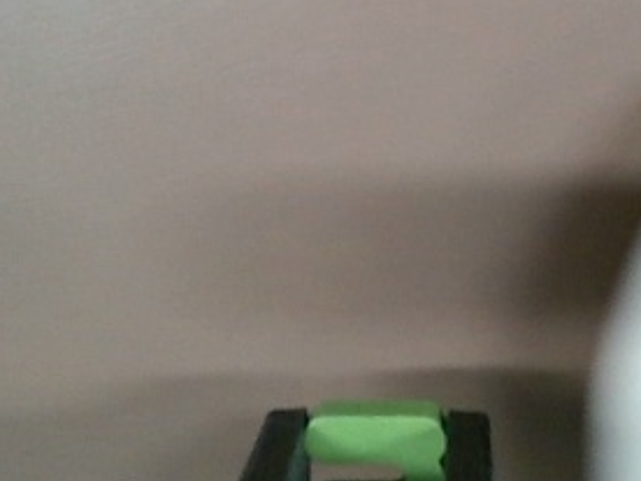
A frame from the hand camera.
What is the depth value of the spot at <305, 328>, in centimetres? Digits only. 20.4
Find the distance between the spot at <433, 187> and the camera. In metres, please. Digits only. 0.196
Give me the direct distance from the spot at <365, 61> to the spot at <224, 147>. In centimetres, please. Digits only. 3.6
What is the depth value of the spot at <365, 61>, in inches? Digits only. 7.6
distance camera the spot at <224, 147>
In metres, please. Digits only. 0.198
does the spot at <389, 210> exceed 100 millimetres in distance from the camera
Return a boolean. true
